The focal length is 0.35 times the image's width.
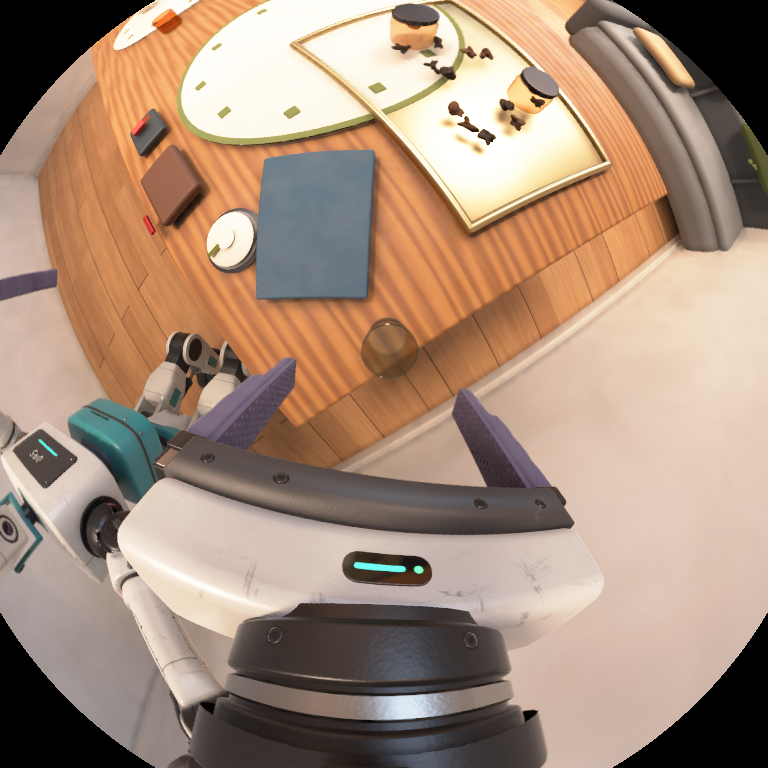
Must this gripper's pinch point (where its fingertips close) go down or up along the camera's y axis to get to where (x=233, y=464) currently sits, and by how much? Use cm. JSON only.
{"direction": "down", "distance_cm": 2.0}

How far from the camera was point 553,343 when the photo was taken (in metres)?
1.140

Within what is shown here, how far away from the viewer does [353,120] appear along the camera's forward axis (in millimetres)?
302

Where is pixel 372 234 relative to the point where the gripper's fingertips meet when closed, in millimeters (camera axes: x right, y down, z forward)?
(-13, -248, 187)

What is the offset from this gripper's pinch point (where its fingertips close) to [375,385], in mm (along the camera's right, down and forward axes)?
(-35, 4, 1087)

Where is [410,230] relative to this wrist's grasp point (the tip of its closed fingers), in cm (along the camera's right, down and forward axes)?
(4.9, -25.6, 18.5)

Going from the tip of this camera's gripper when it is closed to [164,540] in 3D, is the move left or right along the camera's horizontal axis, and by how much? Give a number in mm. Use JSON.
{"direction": "left", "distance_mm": 41}

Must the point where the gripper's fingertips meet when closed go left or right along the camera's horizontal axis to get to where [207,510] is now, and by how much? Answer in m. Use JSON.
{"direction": "left", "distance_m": 0.036}

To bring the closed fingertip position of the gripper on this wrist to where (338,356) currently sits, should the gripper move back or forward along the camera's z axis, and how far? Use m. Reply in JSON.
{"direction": "forward", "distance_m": 0.262}

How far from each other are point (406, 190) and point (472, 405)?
38.6cm

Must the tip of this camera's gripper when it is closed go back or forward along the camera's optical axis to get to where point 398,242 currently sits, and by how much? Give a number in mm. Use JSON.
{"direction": "forward", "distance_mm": 192}

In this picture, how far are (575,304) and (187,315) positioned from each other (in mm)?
2073

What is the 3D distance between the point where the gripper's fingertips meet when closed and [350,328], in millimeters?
268

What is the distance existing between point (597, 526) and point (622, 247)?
1.564 metres

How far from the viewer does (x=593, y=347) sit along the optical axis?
940 mm

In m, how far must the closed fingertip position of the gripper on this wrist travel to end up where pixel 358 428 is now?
1.201

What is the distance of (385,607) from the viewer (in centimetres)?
3.5

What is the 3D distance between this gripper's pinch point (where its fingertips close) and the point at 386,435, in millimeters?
1219

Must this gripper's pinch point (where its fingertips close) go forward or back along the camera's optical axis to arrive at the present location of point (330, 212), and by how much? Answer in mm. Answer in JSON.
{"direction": "forward", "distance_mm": 148}

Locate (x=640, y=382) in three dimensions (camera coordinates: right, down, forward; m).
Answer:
(0.886, -0.005, 0.630)
